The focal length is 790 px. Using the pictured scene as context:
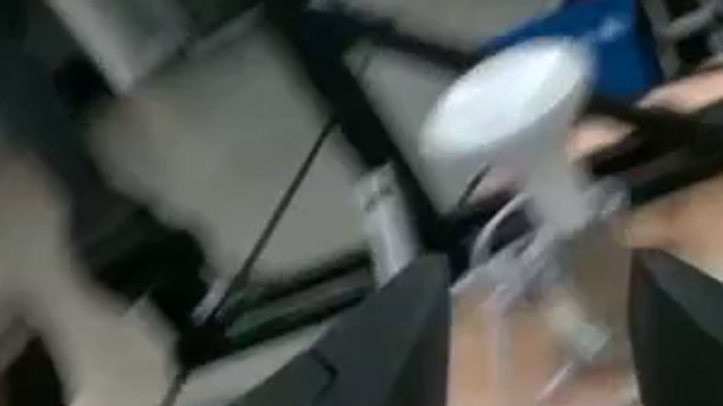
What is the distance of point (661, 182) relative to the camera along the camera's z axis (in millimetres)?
535

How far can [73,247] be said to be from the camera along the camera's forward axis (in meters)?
0.67

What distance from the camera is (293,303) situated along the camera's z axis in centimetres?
70.0

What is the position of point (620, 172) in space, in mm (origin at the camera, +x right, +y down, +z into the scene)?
(193, -22, 564)

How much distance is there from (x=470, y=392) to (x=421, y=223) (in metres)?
0.14

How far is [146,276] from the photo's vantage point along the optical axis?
0.69 meters

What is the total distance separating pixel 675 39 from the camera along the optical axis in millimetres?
2193

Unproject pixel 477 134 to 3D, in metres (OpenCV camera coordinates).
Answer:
(0.059, -0.035, 0.387)

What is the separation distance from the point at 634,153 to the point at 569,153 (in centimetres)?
18.8

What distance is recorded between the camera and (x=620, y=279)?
0.44 m

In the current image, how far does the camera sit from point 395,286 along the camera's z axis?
0.09 metres

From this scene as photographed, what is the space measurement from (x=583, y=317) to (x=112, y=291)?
1.341 feet

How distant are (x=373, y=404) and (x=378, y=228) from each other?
505 millimetres

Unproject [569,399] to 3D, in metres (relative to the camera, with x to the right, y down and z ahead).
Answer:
(0.117, 0.110, 0.437)

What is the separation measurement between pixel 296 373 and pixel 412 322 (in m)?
0.01

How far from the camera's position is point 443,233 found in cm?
59.2

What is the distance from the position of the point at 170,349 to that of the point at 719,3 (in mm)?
1891

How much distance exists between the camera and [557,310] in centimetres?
48.0
